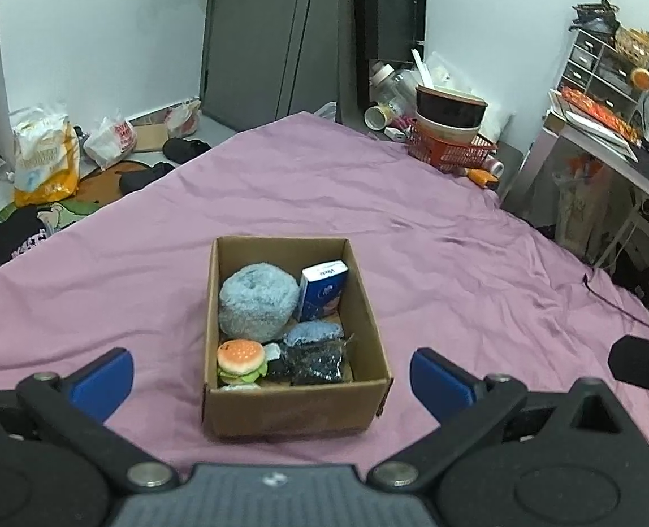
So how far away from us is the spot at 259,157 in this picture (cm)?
73.9
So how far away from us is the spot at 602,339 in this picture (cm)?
58.3
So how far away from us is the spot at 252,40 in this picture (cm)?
149.0
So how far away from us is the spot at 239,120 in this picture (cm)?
173.9
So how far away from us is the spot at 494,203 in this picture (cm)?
81.1
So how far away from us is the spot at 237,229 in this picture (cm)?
59.2
